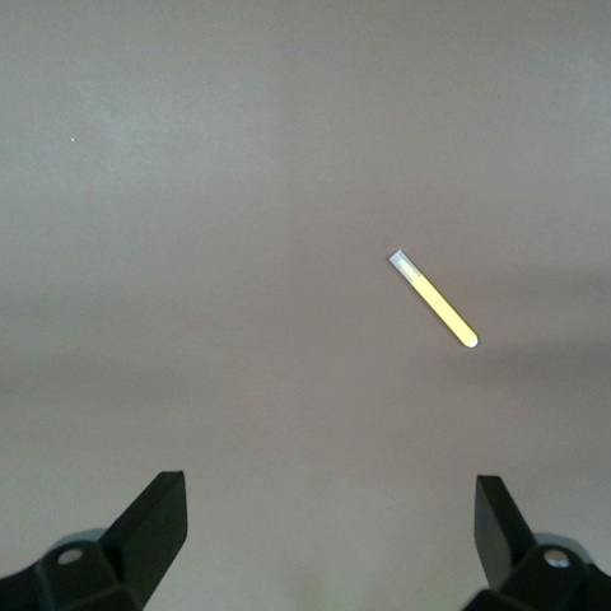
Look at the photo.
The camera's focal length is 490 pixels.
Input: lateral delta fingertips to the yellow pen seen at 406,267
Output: right by 5.4 cm
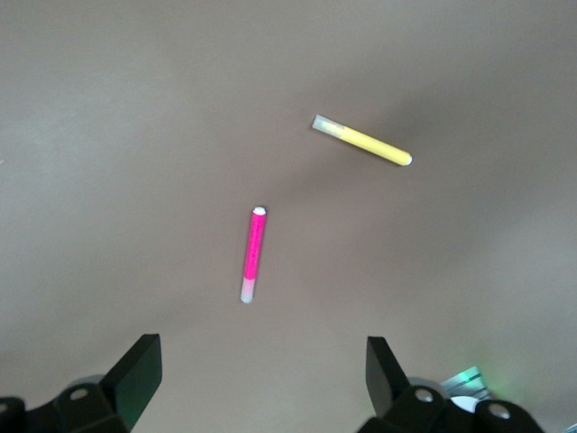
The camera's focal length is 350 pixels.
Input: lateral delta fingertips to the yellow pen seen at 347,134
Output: right by 8.0 cm
